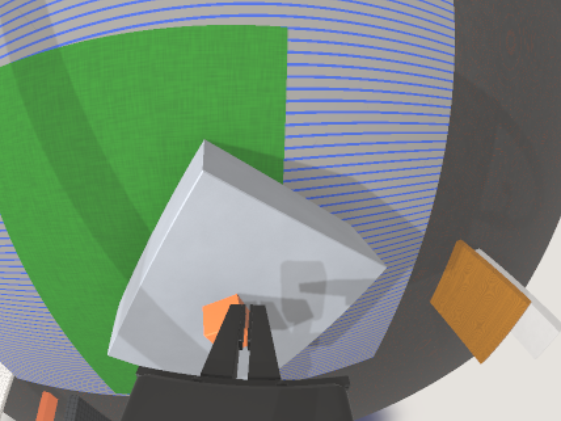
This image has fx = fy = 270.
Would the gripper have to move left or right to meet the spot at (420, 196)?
right
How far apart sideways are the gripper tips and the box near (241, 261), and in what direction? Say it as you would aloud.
left five millimetres
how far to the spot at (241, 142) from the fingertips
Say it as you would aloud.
one hundred twenty-four millimetres
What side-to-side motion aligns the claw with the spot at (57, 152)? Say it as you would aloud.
left one hundred sixty-five millimetres
